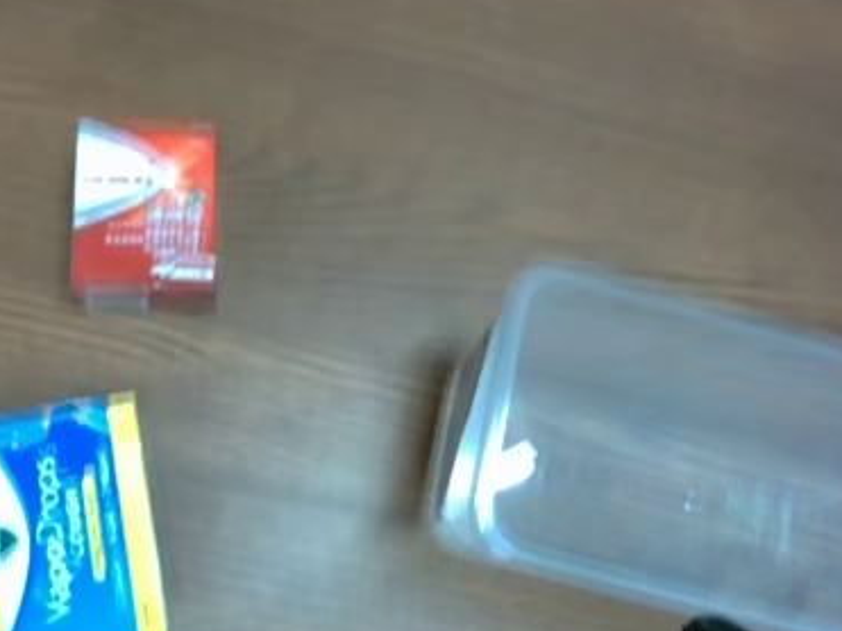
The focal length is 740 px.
Input: The length of the red box near 146,198 is what? Answer in a sentence.
Output: The actual length of the red box near 146,198 is close to 10.1 cm.
Input: Could a parallel gripper set to 14 cm close around the red box near 146,198? Yes or no?
Output: yes
Input: How far away does the red box near 146,198 sit from the point where this was shot? Answer in a sentence.
Output: The red box near 146,198 lies at roughly 37.5 cm from the camera.
